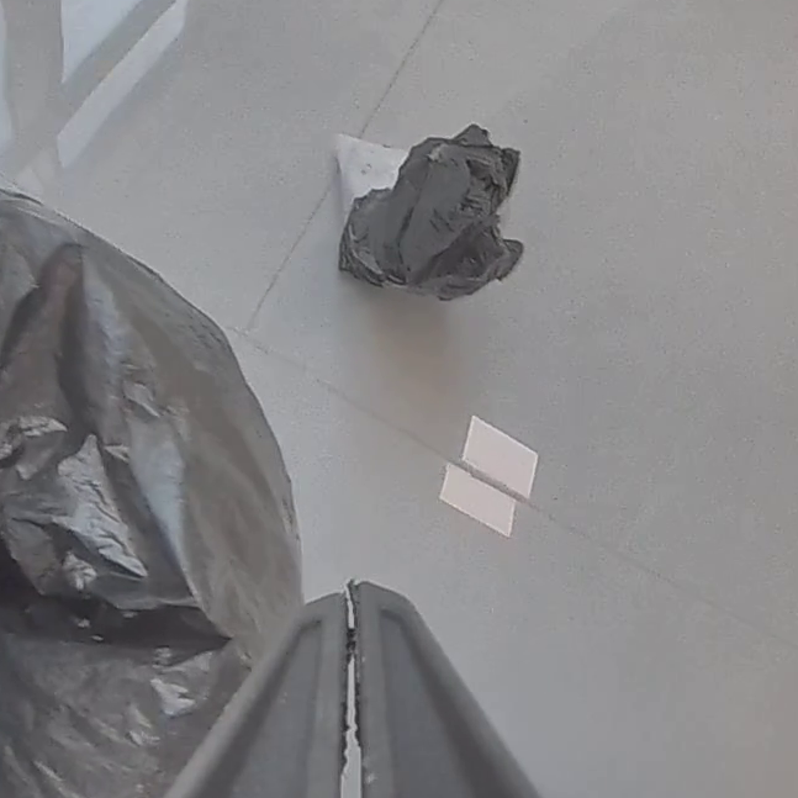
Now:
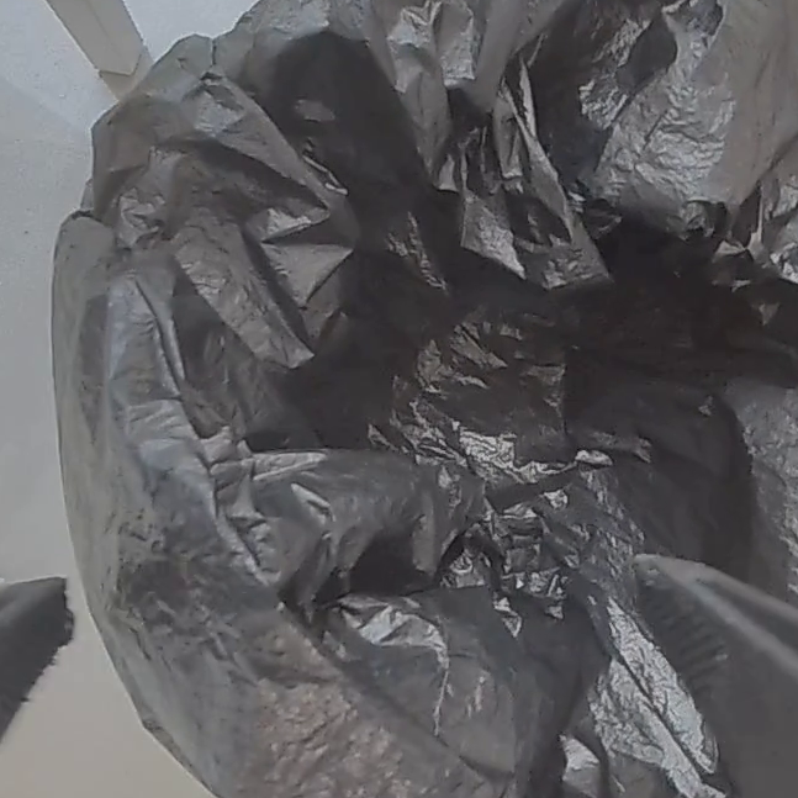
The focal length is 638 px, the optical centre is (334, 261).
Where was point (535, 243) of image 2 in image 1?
out of view
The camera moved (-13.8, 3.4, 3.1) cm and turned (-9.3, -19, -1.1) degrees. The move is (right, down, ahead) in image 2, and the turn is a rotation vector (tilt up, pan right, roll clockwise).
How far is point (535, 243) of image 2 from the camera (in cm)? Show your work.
In image 1: out of view, so can't triangulate
Depth by eye ≈ 14.0 cm
